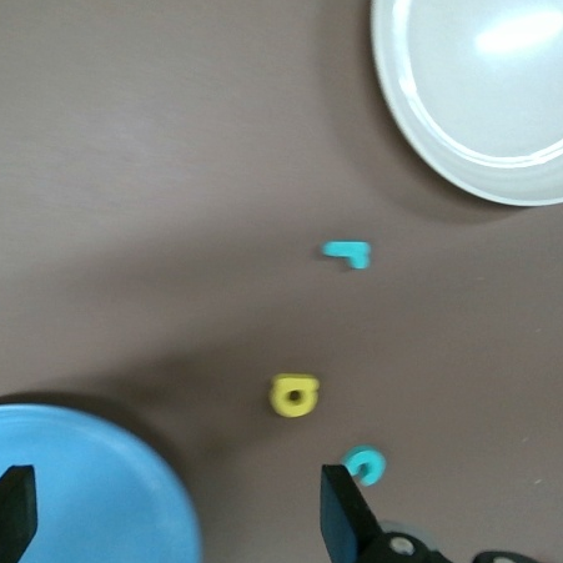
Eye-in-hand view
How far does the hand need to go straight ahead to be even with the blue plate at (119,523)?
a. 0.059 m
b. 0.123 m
b. 0.123 m
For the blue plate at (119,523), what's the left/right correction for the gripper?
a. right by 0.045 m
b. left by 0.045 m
b. left by 0.045 m
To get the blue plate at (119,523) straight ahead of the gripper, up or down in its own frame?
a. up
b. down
b. down
